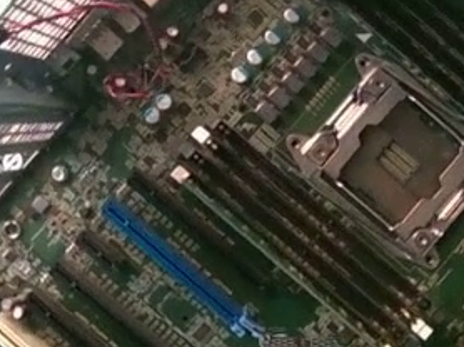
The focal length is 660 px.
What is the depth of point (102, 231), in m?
0.35
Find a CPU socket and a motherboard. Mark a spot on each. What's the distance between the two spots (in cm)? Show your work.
CPU socket: pixel (411, 164), depth ≈ 34.8 cm
Motherboard: pixel (314, 149), depth ≈ 34.4 cm
Gap in the image plane ≈ 5.2 cm
Depth gap = 34.8 − 34.4 = 0.4 cm
Total distance = √(gap in the image plane² + depth gap²) = √(5.2² + 0.4²) = 5.2 cm
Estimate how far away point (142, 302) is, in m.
0.35
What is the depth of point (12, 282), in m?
0.35
